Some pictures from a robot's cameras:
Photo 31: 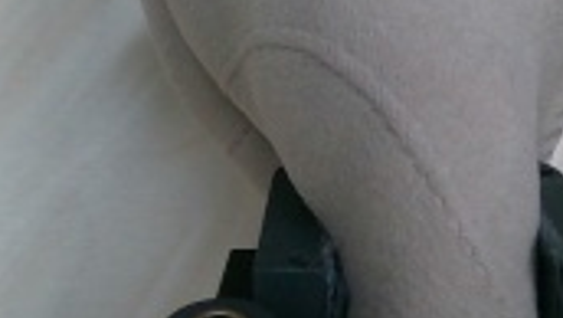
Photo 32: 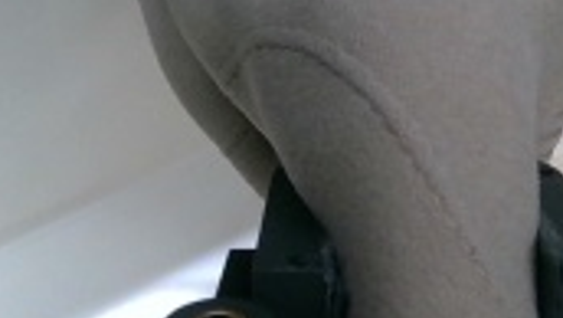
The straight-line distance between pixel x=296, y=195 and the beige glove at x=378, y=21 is 1.0 inches.
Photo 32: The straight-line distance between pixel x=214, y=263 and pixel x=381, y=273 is 9.3 inches.
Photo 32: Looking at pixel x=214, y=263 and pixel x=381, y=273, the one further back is pixel x=214, y=263.
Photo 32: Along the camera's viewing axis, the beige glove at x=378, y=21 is 3.3 inches out.
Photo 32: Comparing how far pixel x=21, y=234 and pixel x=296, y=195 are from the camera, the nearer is pixel x=296, y=195.
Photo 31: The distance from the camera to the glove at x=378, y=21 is 3.3 inches.
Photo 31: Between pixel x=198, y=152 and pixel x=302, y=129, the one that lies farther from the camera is pixel x=198, y=152.
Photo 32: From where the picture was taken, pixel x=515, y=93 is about 3.4 inches away.
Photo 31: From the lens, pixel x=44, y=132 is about 7.3 inches away.
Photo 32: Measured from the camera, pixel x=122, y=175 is 12.6 inches away.
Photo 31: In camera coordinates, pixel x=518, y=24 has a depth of 3.5 inches.
